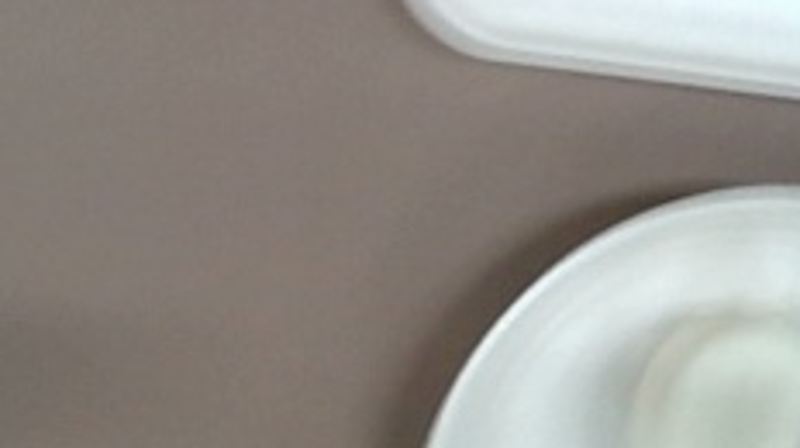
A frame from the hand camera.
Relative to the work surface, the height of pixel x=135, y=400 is 0.0 cm.
